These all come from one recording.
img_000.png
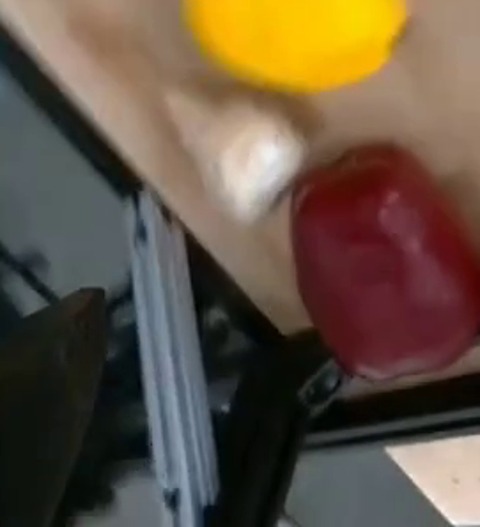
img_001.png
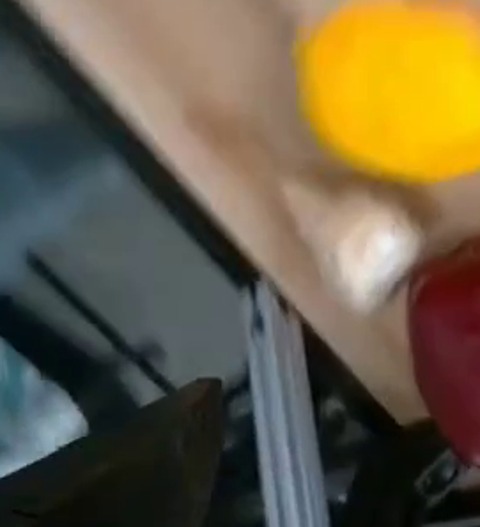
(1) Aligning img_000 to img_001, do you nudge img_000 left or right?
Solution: Right
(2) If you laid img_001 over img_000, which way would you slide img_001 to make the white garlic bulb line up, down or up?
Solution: Up
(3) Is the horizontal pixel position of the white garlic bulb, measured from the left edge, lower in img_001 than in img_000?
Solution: No
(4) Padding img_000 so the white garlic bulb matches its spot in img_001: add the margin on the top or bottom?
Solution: Top
